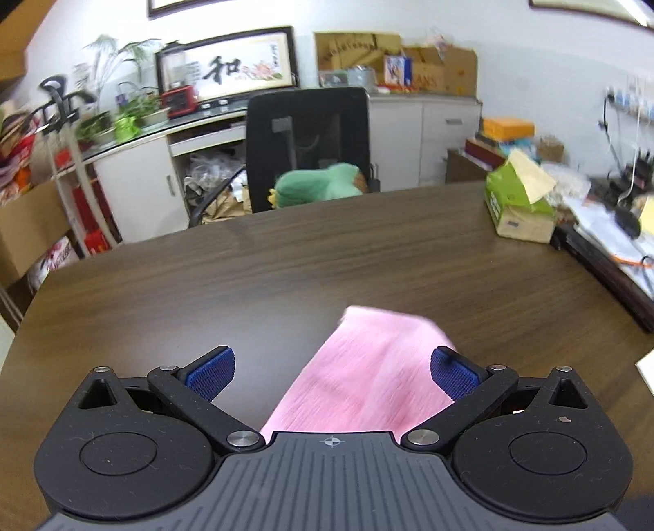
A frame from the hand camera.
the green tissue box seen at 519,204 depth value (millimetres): 367
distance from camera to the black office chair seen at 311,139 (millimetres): 951
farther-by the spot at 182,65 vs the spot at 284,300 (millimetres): 885
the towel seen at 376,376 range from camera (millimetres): 236
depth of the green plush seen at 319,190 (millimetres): 894
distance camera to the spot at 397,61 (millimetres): 1325
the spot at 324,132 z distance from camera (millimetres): 930
